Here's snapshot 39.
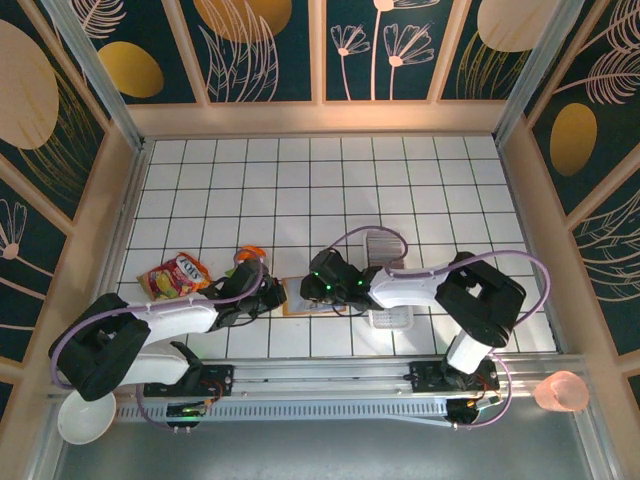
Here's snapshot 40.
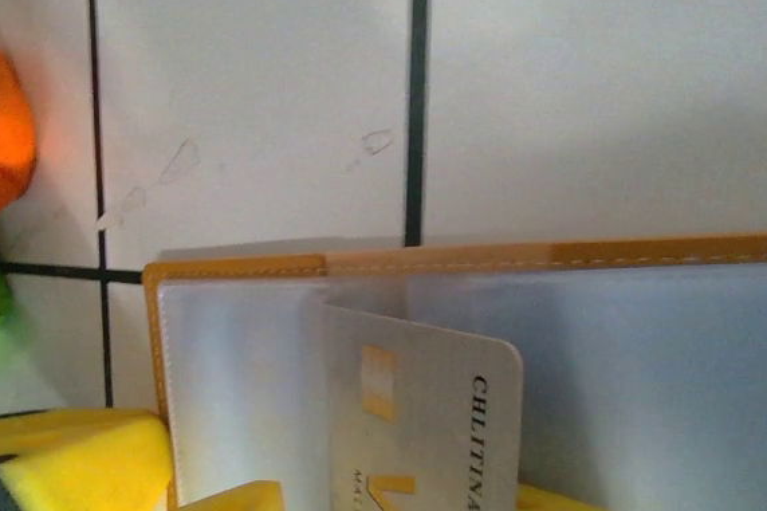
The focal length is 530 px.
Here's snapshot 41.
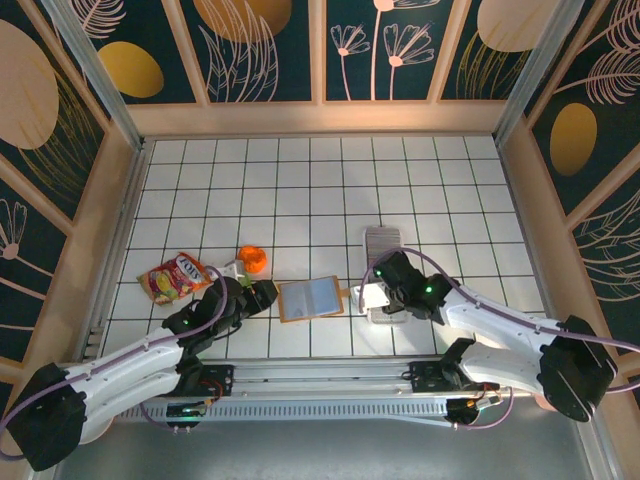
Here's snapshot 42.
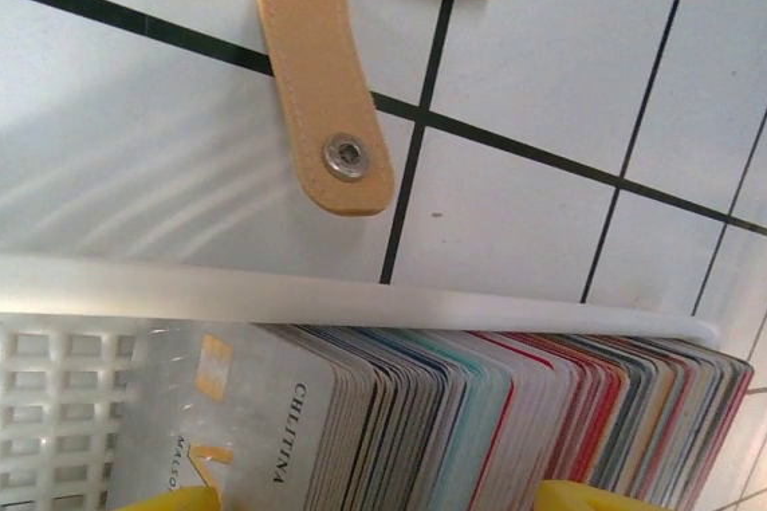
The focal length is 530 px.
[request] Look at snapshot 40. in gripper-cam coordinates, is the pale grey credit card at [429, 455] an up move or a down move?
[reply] Up, in its own frame.
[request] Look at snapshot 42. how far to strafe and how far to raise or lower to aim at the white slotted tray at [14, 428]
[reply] That's 7.2 centimetres left and 0.4 centimetres up.
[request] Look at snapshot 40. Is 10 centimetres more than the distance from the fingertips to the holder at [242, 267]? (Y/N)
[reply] Y.
